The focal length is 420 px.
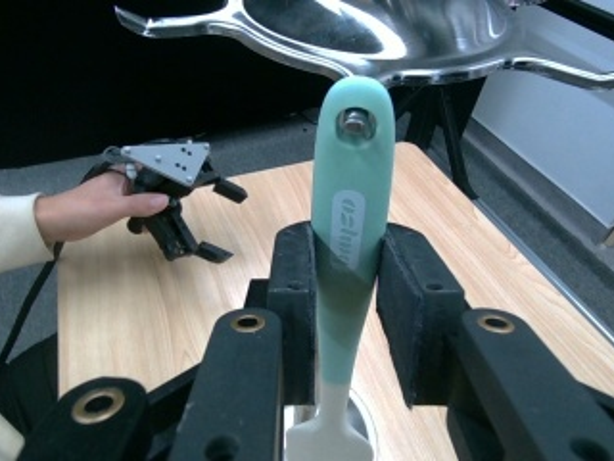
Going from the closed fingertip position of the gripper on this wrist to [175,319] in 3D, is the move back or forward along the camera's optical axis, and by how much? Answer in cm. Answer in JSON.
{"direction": "forward", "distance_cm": 37.4}

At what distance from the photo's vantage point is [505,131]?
1.713 metres

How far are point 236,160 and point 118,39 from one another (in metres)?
0.574

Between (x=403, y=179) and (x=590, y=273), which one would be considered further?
(x=590, y=273)

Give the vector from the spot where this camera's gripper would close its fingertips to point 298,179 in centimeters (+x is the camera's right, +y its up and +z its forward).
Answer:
(-2.4, 8.9, 56.6)

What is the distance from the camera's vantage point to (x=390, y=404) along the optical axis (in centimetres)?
43.2

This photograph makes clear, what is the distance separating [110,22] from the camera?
4.267ft

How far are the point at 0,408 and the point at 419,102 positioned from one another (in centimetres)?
154.1

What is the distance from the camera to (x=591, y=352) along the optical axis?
0.485 meters

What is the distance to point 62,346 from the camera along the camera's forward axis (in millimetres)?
455

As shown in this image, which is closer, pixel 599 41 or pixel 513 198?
pixel 599 41

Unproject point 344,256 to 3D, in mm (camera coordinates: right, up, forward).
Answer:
(9, -6, 105)

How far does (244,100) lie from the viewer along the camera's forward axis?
1703mm

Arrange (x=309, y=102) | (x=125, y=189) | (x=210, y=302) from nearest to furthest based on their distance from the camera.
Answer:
1. (x=125, y=189)
2. (x=210, y=302)
3. (x=309, y=102)

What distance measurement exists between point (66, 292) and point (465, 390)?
54.0 cm

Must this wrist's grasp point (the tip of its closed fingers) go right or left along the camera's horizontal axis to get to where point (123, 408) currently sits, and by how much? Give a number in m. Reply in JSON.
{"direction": "left", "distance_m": 0.034}

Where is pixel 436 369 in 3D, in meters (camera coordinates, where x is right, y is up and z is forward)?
(0.024, -0.026, 0.078)

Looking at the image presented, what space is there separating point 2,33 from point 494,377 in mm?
1577

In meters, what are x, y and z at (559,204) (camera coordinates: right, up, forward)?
(0.949, 0.098, 1.553)

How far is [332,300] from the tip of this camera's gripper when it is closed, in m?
0.014

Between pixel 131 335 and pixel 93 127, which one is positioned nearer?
pixel 131 335

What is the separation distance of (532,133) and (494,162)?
0.694ft

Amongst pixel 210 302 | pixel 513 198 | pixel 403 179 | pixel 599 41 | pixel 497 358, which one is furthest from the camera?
pixel 513 198

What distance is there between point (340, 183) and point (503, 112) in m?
1.853

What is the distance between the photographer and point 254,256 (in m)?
0.560

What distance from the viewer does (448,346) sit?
7.4 centimetres

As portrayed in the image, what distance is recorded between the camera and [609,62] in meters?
1.282
